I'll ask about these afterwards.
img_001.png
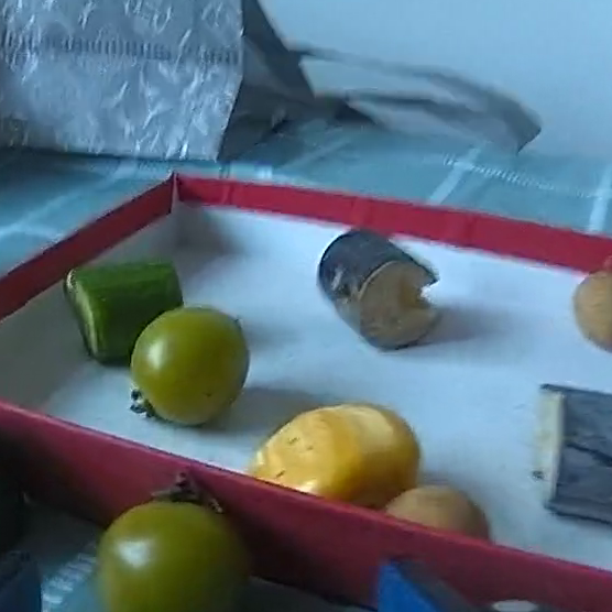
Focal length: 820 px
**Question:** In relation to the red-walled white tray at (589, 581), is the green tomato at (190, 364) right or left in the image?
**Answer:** left

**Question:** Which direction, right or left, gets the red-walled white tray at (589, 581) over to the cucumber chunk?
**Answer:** left

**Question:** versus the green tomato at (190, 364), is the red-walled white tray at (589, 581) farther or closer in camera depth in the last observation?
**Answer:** closer

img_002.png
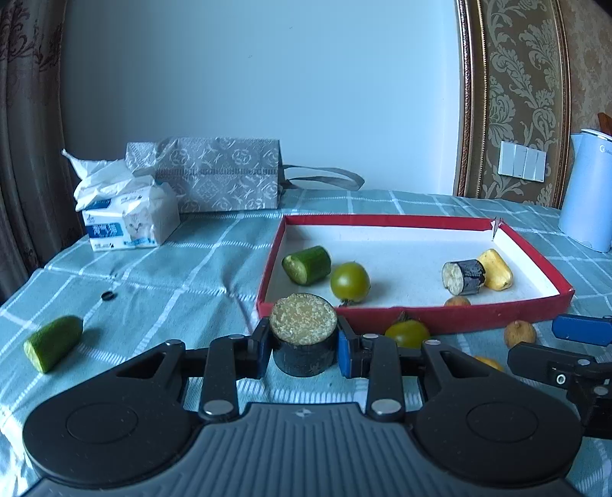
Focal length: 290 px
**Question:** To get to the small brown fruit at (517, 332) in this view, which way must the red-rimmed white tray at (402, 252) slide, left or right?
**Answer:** right

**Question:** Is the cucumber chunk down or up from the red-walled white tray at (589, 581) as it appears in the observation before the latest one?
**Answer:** up

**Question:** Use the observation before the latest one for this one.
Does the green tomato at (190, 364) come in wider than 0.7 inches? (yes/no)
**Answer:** yes

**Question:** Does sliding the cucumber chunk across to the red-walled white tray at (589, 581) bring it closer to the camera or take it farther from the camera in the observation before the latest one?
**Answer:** closer

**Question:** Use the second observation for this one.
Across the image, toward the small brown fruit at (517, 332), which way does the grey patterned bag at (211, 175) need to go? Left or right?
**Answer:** right

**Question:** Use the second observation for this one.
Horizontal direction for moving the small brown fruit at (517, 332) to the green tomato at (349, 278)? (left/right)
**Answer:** left

